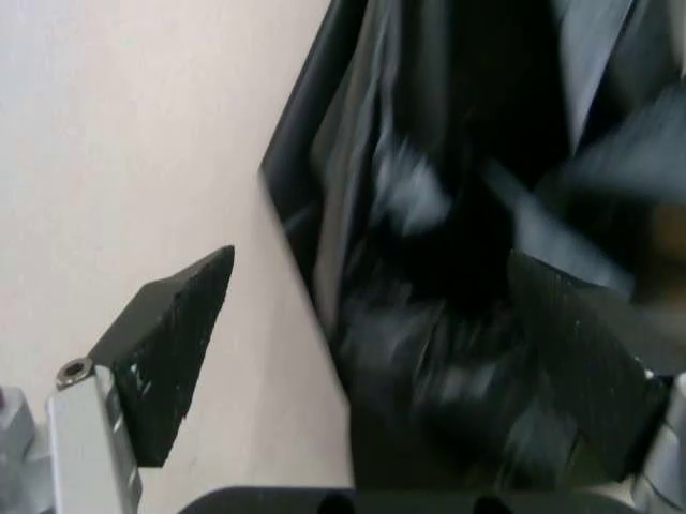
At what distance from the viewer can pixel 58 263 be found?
0.741 ft

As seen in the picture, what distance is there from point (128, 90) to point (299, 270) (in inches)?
5.52

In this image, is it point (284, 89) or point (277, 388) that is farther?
point (277, 388)

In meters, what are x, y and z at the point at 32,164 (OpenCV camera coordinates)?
(-0.186, -0.042, 0.207)

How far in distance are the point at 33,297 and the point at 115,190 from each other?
7.9 cm

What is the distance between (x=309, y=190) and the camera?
0.243m

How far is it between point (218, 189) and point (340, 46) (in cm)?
10.8

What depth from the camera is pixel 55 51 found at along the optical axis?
19.4 centimetres

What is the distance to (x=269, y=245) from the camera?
258 millimetres

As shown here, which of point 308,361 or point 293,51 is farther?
point 308,361

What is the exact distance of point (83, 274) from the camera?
0.761 ft

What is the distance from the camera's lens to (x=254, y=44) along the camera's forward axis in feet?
0.714

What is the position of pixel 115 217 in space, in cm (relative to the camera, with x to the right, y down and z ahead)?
(-14.9, -2.0, 22.7)

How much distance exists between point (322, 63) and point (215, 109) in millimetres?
72

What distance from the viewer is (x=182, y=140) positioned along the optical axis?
8.79 inches

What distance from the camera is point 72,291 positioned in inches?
9.18

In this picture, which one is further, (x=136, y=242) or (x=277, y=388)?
(x=277, y=388)

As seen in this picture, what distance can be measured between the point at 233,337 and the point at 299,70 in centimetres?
15.8

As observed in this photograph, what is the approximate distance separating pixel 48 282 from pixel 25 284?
0.043 feet

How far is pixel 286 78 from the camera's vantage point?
22.8cm

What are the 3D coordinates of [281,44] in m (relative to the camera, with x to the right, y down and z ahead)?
(-0.038, -0.103, 0.221)
